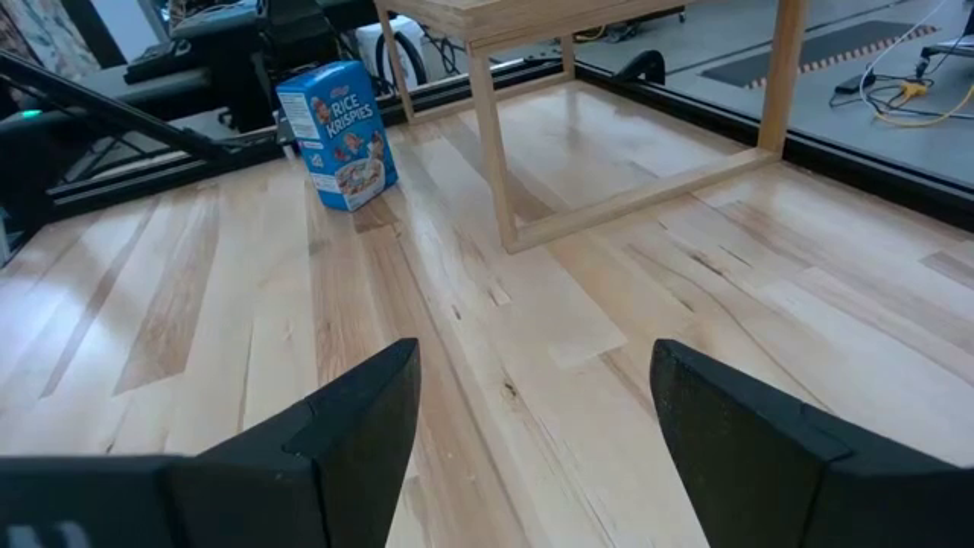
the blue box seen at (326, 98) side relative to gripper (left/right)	left
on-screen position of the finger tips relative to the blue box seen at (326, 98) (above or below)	below
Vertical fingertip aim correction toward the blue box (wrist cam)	up
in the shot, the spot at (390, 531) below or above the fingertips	below
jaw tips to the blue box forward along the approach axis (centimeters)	36.7
